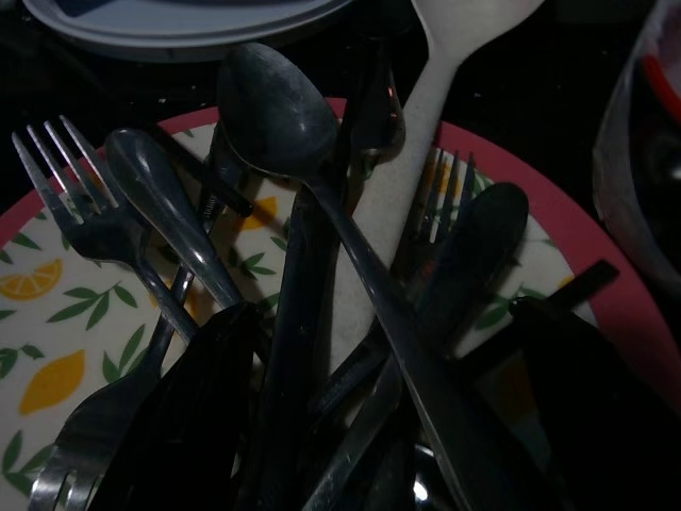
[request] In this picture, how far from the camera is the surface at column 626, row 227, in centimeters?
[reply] 13 cm
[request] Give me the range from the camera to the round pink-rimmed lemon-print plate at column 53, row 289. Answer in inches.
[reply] 5 in
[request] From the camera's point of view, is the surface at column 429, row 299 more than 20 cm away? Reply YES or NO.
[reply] NO
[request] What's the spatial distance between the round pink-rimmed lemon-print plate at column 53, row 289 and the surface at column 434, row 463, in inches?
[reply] 5 in
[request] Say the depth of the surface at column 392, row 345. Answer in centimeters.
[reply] 9 cm
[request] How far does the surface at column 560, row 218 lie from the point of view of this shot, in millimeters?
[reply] 138 mm
